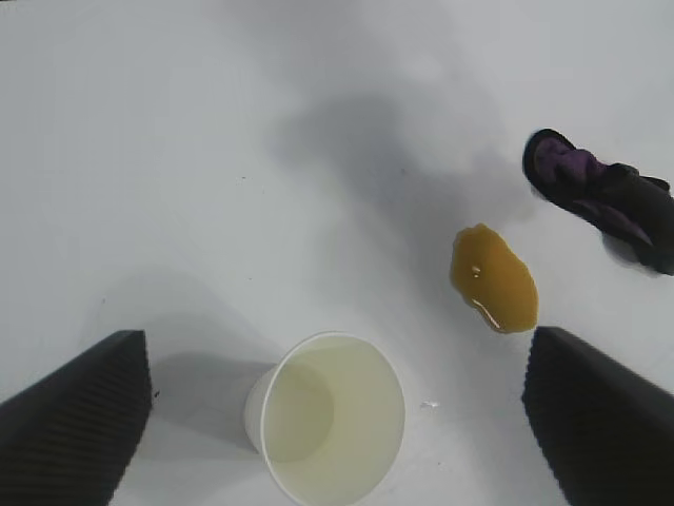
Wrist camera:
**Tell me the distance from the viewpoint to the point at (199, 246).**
31.6 cm

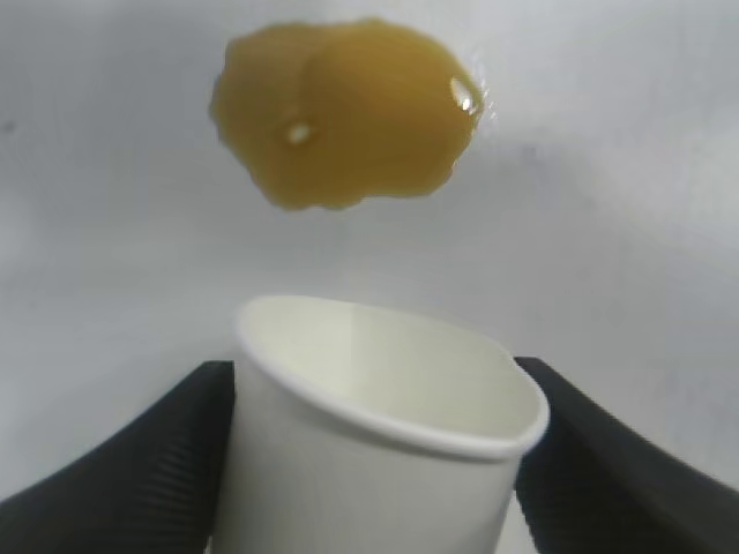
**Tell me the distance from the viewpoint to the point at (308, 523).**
8.4 cm

